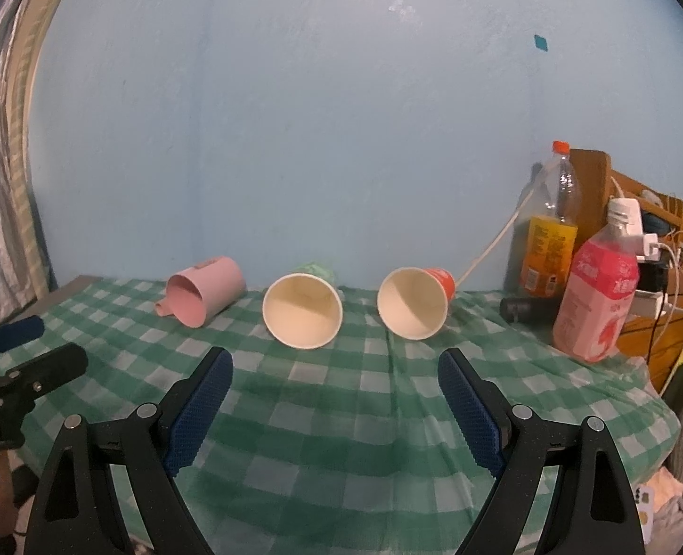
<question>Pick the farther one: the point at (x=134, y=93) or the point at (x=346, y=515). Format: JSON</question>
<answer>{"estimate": "point at (x=134, y=93)"}</answer>
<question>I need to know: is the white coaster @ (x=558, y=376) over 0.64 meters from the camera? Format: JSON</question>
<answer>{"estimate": null}</answer>
